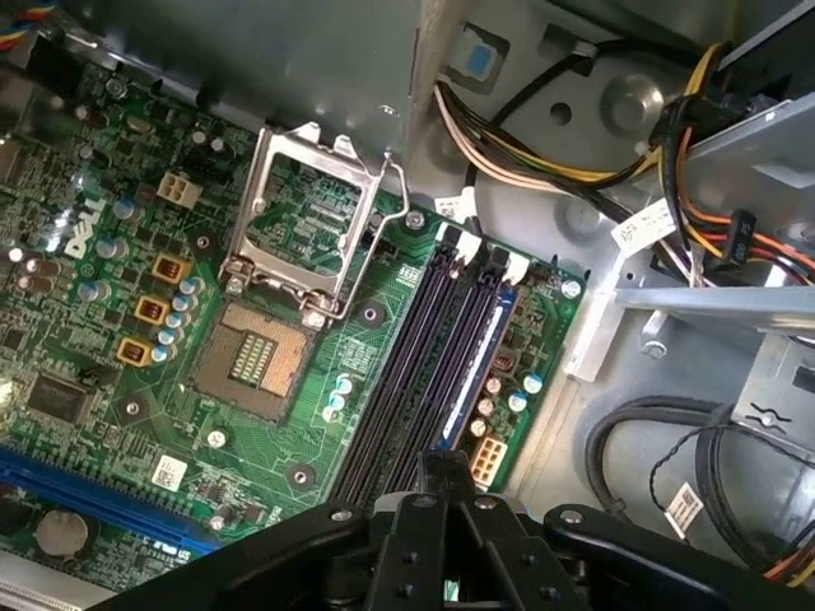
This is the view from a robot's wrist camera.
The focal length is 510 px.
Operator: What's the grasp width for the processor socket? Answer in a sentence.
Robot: I'd put it at 4.0 centimetres.
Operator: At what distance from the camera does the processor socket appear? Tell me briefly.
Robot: Roughly 20.9 centimetres from the viewpoint.
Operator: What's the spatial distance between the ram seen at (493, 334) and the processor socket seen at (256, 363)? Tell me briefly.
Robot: About 9.8 centimetres, straight-line.
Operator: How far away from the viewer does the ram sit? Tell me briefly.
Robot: 19.6 centimetres or so.
